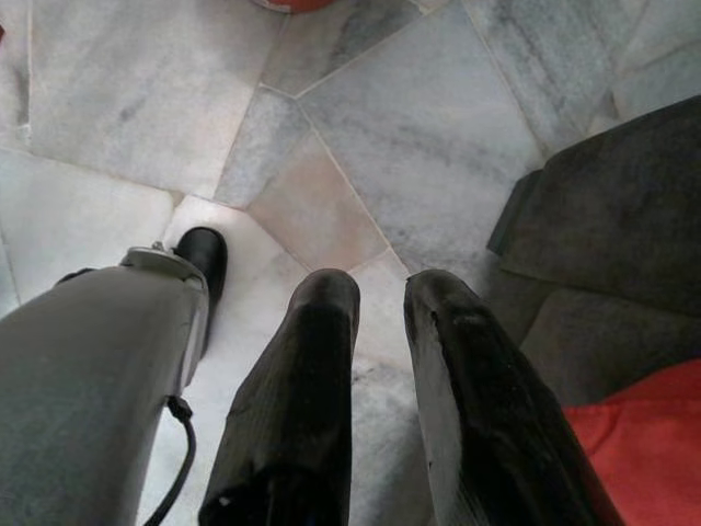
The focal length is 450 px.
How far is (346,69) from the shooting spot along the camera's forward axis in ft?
2.046

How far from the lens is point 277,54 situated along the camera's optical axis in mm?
606

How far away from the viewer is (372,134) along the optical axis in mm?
642

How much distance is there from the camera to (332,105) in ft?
2.058

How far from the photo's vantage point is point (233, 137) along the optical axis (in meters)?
0.612

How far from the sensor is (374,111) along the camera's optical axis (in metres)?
0.638

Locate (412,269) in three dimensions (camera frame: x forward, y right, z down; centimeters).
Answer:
(67.8, 10.2, 0.9)

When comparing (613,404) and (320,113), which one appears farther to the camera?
(320,113)

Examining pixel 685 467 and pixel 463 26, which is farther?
pixel 463 26

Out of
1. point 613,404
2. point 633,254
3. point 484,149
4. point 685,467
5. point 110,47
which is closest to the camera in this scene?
point 685,467

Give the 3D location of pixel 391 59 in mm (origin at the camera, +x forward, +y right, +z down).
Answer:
(633, 66, -294)

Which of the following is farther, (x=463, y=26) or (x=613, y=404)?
(x=463, y=26)

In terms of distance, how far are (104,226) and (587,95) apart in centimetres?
75.3

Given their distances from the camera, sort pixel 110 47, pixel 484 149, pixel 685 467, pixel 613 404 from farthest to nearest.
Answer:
pixel 484 149
pixel 110 47
pixel 613 404
pixel 685 467

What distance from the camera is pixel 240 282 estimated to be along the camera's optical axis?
63.5 centimetres

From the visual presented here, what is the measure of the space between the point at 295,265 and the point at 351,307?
0.573m

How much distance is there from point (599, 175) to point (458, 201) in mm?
222

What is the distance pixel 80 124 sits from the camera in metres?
0.579

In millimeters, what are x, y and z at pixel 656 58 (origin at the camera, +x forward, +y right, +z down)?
(712, 509, -335)

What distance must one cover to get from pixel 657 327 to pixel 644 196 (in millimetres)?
144

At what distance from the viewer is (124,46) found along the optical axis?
57.8 centimetres

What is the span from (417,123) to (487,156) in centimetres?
12.3

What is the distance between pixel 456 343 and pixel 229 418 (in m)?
0.036
